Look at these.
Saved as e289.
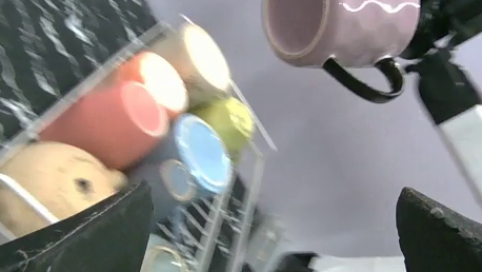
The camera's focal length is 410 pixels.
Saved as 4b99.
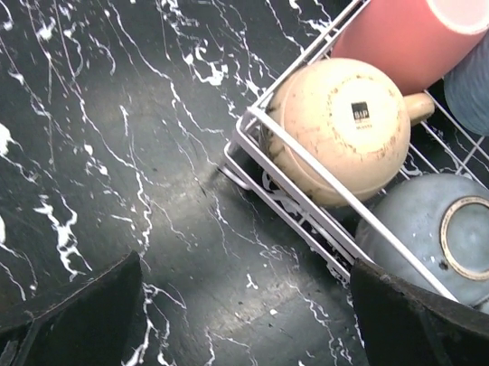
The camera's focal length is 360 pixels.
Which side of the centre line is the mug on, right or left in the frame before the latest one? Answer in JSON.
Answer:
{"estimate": "right"}
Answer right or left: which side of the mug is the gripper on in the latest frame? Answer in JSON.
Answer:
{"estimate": "left"}
